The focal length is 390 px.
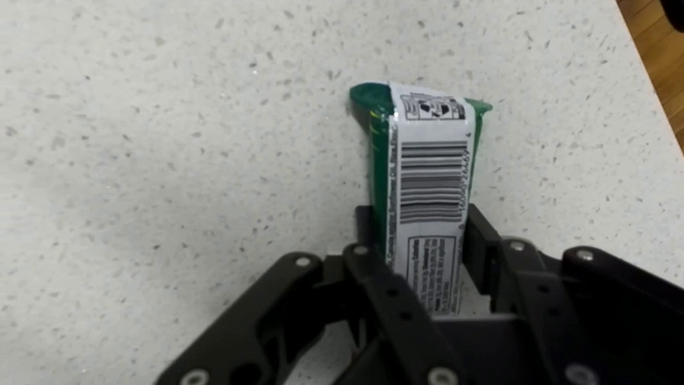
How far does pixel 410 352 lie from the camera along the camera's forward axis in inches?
2.97

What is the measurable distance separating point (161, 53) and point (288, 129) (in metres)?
0.053

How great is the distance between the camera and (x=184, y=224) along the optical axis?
16.1 centimetres

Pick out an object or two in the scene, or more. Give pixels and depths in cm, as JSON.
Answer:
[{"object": "green wrapped bar", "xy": [432, 176], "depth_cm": 14.4}]

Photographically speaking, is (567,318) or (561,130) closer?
(567,318)

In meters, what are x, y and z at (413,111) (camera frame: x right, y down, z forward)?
(0.024, -0.027, 0.138)

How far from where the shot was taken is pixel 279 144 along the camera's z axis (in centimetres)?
15.8

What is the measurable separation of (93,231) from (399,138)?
0.126 metres

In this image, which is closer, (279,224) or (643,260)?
(279,224)

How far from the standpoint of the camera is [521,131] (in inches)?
6.85

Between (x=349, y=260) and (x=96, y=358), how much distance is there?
0.134 meters

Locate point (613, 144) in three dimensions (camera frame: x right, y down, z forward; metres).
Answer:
(0.126, -0.021, 0.184)

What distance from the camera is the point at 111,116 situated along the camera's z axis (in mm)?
144

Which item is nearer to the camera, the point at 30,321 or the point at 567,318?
the point at 567,318

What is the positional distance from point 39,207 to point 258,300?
0.109 m

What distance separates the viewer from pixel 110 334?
0.560 ft

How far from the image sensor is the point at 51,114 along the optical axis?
0.141m

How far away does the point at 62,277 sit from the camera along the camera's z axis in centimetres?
16.0
